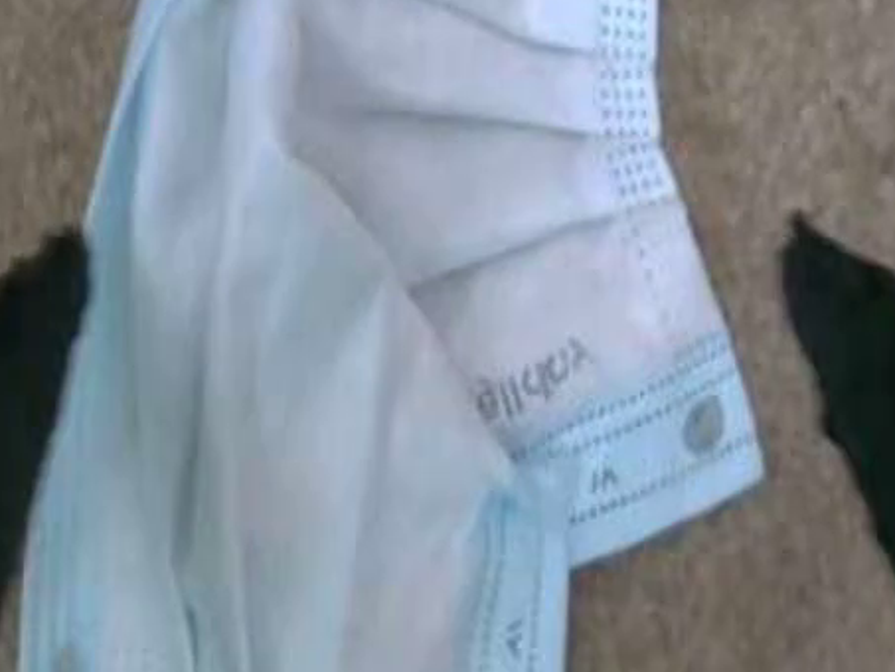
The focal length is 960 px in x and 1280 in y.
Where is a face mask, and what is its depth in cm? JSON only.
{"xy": [404, 366], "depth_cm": 13.6}
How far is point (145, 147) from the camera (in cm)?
13.6
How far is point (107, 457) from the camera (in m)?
0.143
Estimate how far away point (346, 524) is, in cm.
13.4
